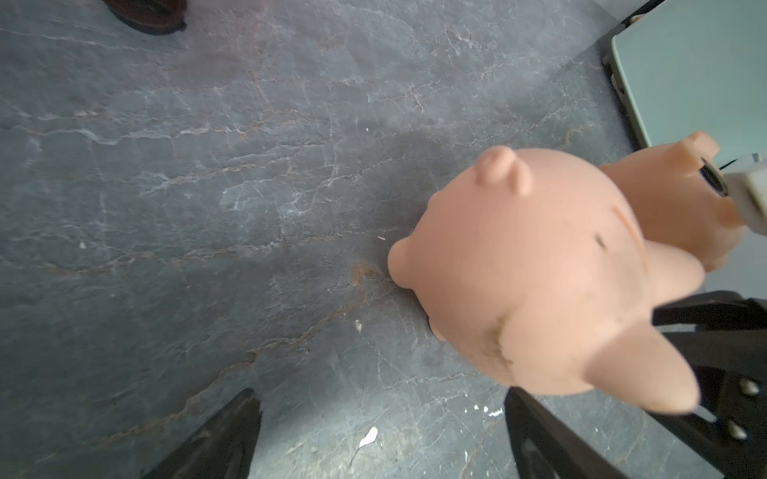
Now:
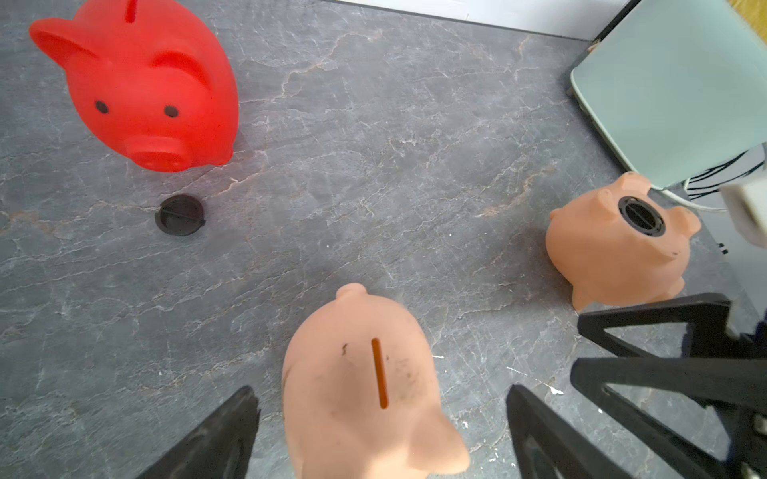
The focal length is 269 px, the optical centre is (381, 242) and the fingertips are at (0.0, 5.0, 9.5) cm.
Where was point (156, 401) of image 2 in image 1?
[70, 291]
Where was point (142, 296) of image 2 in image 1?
[52, 105]
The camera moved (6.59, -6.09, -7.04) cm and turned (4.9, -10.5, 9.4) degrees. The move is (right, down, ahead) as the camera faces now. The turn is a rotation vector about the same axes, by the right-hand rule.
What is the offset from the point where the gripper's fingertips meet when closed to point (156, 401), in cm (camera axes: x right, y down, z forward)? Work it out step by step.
In image 1: (70, 291)
Lens distortion: small, but non-square pixels can throw off triangulation
Estimated depth ≈ 19.0 cm
Right of the camera ≈ -16.0 cm
Down from the camera ≈ 10.6 cm
Offset = (right, down, depth) - fingertips = (-16.0, 10.6, 19.0) - (0.0, 5.0, 9.5) = (-16.0, 5.6, 9.5) cm
Between the fingers? no
